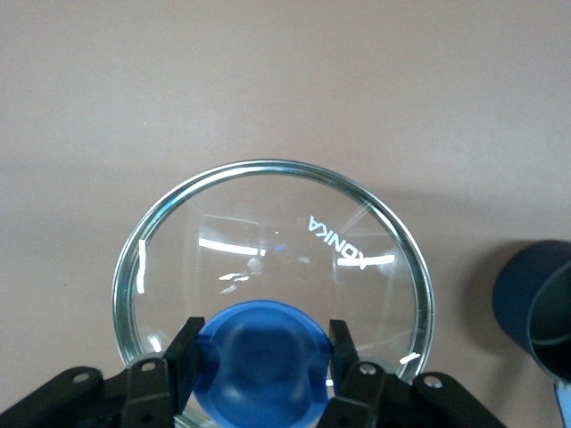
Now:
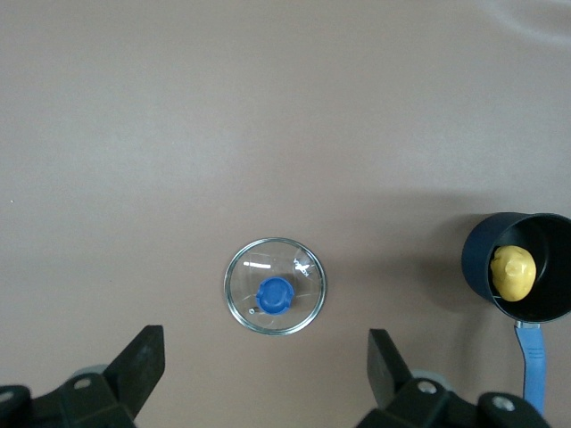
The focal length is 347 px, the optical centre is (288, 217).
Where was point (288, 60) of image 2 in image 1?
[297, 25]
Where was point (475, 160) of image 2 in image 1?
[526, 171]
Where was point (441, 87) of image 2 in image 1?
[492, 74]
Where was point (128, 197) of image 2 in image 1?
[87, 186]
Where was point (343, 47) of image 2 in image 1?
[369, 12]
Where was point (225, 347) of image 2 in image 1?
hidden
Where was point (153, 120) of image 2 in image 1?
[121, 92]
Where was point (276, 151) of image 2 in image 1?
[273, 142]
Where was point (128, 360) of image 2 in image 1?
on the gripper
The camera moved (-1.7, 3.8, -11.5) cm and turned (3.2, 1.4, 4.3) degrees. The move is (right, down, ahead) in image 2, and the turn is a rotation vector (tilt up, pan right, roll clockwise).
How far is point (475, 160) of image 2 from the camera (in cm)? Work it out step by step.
Same point in image 1: (526, 171)
Lens distortion: small
With the camera's turn undone = (526, 171) rotated by (-3.2, -1.4, -4.3) degrees = (509, 174)
Shift in x = 509 - 475 = 34 px
Pixels from centre = 509 - 288 = 221 px
Depth = (focal length * move right - pixels from centre * move ahead) / shift = (347 * (-1.7) - 221 * (-11.5)) / 34 = (-589.9 - (-2541.5)) / 34 = 1951.6 / 34 = 57.4 cm
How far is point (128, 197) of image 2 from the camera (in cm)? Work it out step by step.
Same point in image 1: (87, 186)
Lens distortion: small
With the camera's turn undone = (87, 186) rotated by (-3.2, -1.4, -4.3) degrees = (75, 221)
Shift in x = 75 - 128 = -53 px
Pixels from centre = 75 - 288 = -213 px
Depth = (focal length * move right - pixels from centre * move ahead) / shift = (347 * (-1.7) - (-213) * (-11.5)) / (-53) = (-589.9 - 2449.5) / (-53) = -3039.4 / (-53) = 57.3 cm
